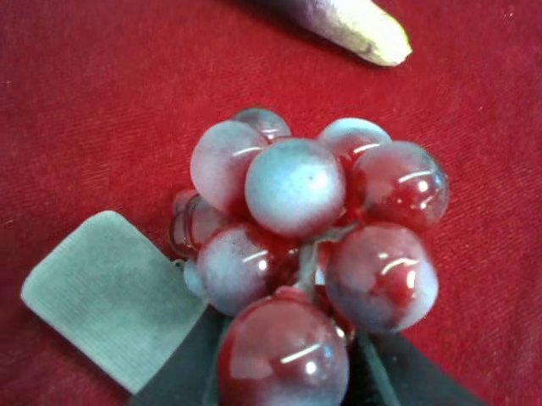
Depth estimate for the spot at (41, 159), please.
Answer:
268 mm
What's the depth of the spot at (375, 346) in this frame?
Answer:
92 mm
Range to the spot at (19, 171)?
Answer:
264 mm
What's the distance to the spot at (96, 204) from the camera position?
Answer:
267 mm
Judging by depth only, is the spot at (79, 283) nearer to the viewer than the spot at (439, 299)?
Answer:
yes
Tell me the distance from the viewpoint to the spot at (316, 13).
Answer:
306 mm
